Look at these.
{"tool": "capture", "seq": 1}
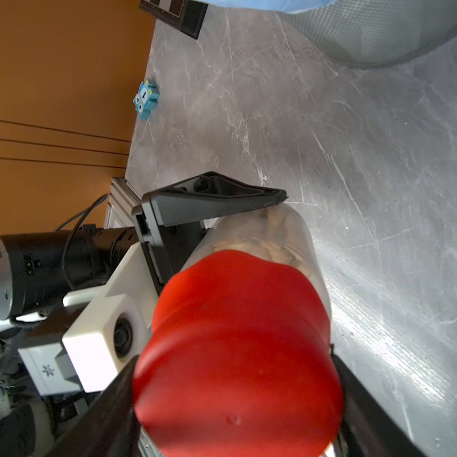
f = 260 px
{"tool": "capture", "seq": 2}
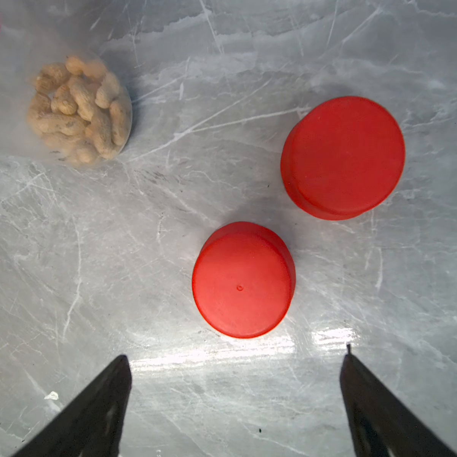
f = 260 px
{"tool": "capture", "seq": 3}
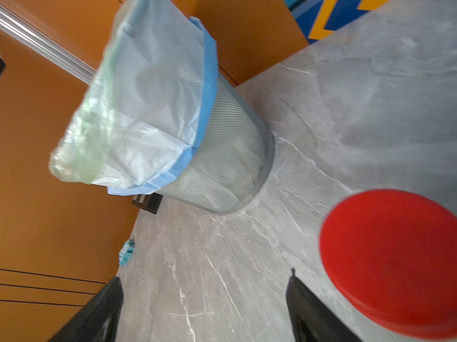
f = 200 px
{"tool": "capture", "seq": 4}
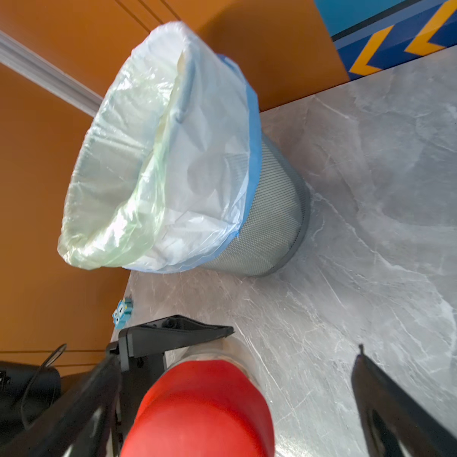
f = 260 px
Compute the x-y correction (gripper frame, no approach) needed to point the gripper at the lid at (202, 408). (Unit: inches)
0.6 left; 0.9 down
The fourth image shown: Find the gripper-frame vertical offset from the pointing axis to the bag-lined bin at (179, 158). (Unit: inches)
1.5 up
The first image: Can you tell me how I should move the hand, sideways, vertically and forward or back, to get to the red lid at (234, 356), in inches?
0.0 left; 1.1 up; 0.6 back
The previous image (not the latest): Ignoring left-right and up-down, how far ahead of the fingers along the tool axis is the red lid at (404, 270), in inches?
0.2
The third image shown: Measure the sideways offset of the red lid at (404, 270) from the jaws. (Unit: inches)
3.8 right
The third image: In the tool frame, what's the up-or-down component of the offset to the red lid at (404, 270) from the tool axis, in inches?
0.2 up
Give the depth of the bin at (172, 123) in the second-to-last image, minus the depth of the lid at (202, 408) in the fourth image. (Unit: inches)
4.9
